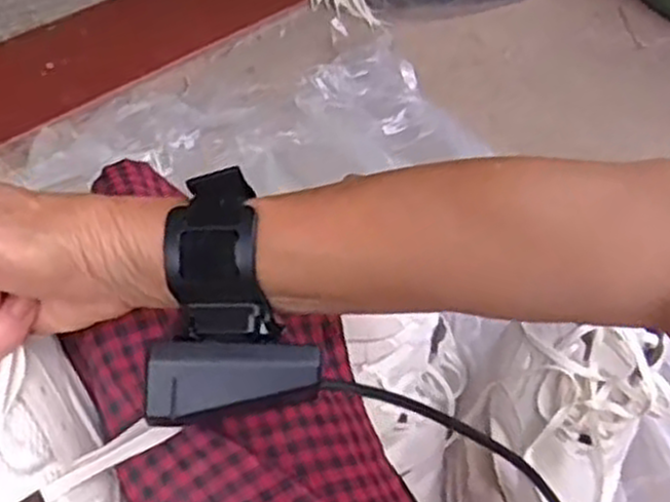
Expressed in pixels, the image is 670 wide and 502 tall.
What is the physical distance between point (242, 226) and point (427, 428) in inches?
20.48

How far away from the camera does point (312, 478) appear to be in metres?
0.384

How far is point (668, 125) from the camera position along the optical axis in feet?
3.922

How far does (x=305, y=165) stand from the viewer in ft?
3.528

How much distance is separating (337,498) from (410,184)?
0.543 ft

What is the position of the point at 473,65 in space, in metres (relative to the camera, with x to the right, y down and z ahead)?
(0.212, -0.285, 1.205)

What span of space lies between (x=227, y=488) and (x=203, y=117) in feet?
2.428

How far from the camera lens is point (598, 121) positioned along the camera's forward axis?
1173 mm

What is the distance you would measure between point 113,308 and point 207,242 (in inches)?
2.42

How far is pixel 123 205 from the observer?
0.324 metres

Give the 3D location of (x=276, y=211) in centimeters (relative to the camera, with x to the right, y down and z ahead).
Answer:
(-2.2, -1.5, 31.0)

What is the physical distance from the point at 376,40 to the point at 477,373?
0.564 metres

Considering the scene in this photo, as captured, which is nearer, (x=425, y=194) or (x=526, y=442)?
(x=425, y=194)

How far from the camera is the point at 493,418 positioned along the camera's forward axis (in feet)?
2.421

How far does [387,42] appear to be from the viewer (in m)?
1.164

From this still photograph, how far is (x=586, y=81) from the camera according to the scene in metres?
1.234

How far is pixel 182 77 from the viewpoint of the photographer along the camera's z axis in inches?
44.30

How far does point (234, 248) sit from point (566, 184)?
0.411ft

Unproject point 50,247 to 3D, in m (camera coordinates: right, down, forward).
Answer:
(-0.107, -0.002, 0.309)
